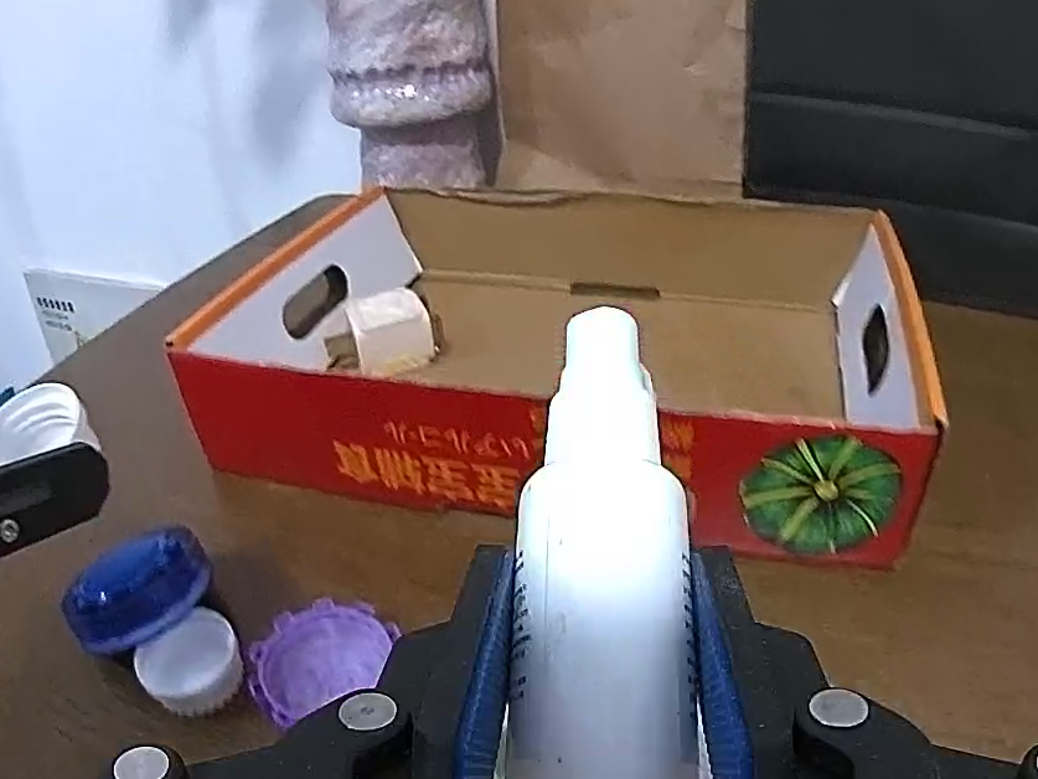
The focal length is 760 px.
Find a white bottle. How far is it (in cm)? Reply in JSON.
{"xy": [602, 649], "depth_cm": 10.0}
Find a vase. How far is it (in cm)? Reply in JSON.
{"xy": [409, 21], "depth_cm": 50.7}
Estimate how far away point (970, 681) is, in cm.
23.0
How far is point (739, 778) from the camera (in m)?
0.07
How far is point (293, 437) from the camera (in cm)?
31.2
